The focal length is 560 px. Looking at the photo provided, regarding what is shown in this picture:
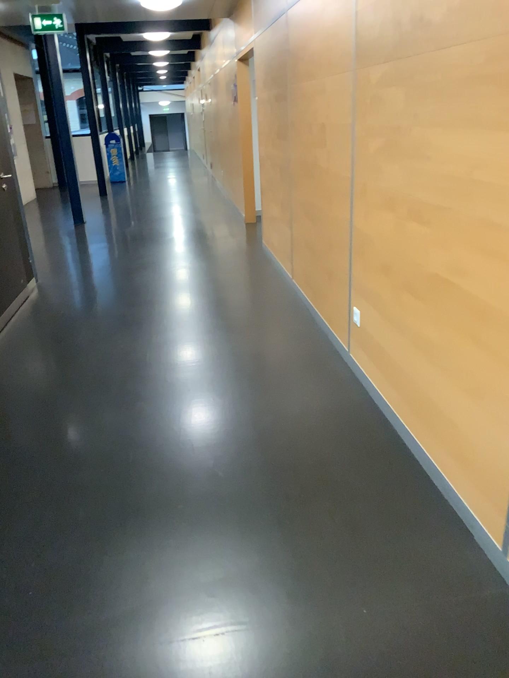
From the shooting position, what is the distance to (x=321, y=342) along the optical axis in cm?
362

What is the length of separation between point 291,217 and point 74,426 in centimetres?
245

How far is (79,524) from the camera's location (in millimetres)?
2084

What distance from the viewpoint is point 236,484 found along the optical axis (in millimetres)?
2279

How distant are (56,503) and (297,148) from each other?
2910mm

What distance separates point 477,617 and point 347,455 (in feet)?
2.88

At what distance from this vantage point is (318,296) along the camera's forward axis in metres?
3.89

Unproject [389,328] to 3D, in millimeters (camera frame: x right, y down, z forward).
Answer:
(624, -14, 2574)

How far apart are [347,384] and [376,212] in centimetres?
95

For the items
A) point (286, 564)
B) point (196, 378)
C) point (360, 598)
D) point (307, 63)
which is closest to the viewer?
point (360, 598)

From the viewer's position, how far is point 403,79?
2150 mm

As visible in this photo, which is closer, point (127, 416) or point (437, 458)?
point (437, 458)

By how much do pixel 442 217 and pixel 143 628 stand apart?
163 cm

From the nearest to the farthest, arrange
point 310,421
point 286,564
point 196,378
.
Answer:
point 286,564, point 310,421, point 196,378

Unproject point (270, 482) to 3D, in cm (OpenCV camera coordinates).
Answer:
(7, 61, 228)

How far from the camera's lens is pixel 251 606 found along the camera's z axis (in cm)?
170

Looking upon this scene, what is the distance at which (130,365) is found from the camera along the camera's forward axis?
3400 millimetres

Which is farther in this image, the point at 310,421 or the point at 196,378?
the point at 196,378

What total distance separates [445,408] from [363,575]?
2.19 ft

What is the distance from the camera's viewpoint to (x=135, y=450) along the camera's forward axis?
8.32 feet

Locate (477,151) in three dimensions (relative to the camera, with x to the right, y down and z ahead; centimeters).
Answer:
(67, -54, 168)

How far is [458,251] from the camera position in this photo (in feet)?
6.09

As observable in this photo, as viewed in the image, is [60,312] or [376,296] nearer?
[376,296]
